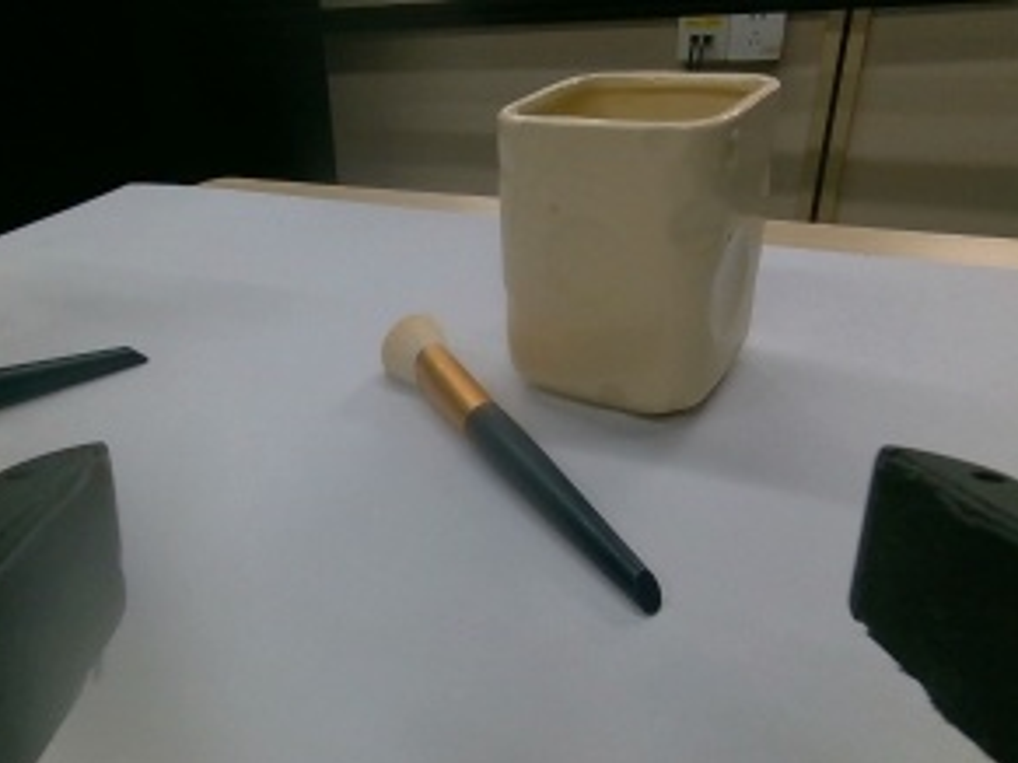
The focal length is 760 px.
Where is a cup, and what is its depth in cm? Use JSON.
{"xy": [634, 148], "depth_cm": 23.3}
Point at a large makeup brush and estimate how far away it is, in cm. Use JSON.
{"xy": [418, 358], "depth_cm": 31.3}
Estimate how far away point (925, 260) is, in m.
0.381
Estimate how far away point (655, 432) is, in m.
0.281
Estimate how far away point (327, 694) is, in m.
0.200
